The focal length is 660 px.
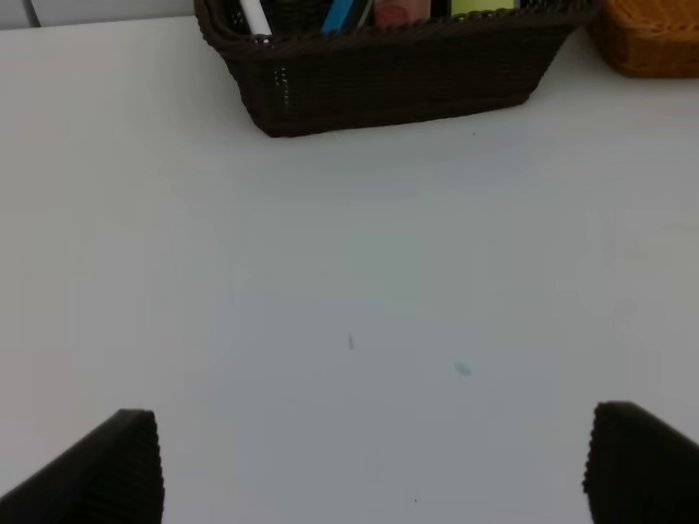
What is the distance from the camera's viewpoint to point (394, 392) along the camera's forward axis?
43.5 centimetres

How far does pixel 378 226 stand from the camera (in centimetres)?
53.1

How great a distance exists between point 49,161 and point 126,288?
0.532 feet

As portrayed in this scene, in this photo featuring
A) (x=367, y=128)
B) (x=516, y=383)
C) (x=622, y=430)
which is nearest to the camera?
(x=622, y=430)

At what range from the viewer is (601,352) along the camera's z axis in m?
0.461

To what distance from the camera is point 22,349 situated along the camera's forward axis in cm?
44.7

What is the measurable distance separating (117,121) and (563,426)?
0.451 meters

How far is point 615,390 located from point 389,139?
0.944ft

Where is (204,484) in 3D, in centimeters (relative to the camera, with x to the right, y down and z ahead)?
(-8.4, 13.2, 39.2)

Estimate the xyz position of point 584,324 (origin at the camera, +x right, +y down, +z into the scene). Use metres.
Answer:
(0.168, 0.047, 0.476)

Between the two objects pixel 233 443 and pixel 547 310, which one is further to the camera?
pixel 547 310

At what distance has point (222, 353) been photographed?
0.450m

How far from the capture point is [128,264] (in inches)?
19.57

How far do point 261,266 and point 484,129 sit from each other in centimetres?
25.5

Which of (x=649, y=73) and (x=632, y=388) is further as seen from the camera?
(x=649, y=73)

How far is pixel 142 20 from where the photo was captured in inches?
28.05

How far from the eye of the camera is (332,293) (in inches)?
19.14

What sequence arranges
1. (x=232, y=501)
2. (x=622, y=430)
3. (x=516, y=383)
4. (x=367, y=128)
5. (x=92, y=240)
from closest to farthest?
1. (x=622, y=430)
2. (x=232, y=501)
3. (x=516, y=383)
4. (x=92, y=240)
5. (x=367, y=128)

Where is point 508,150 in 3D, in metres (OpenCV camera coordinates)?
(0.144, -0.097, 0.598)

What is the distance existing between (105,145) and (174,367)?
0.240 m

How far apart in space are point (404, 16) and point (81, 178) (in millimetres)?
312

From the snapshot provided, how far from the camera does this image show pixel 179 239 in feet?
1.691
